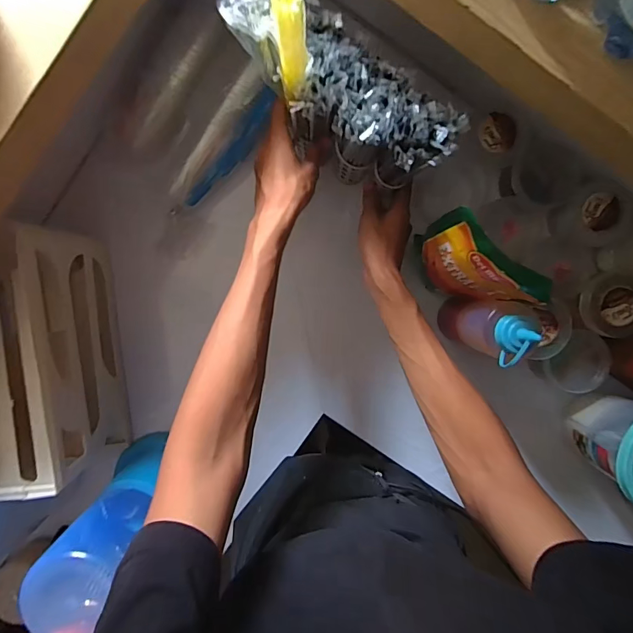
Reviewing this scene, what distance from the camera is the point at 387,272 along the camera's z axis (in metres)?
0.500

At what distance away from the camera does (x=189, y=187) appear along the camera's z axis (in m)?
0.573

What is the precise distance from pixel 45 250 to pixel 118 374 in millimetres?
216

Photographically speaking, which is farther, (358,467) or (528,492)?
(358,467)

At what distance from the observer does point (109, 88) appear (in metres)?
0.567

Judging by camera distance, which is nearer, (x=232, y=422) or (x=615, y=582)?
(x=232, y=422)

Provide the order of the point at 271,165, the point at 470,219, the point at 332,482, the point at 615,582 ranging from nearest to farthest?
the point at 470,219 < the point at 271,165 < the point at 332,482 < the point at 615,582

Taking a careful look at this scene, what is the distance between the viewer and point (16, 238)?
43.3cm

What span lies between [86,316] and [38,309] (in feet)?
0.344

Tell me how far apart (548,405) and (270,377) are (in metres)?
0.443

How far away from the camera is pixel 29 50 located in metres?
0.329

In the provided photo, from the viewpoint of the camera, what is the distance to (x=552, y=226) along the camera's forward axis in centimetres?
62.1

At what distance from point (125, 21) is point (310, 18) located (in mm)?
165

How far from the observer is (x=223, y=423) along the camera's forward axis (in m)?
0.362

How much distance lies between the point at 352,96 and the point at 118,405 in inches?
20.36

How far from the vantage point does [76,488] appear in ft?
2.050

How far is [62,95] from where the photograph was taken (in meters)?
0.352

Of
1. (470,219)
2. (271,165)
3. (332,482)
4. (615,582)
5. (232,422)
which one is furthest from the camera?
(615,582)

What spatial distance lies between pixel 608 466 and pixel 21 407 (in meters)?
0.729

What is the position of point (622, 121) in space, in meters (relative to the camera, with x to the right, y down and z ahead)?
(0.241, -0.154, 0.333)

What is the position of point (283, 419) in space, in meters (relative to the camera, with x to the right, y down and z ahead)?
(-0.051, 0.161, 0.659)

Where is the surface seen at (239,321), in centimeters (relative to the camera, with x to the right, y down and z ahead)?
(-7.2, 0.5, 39.5)
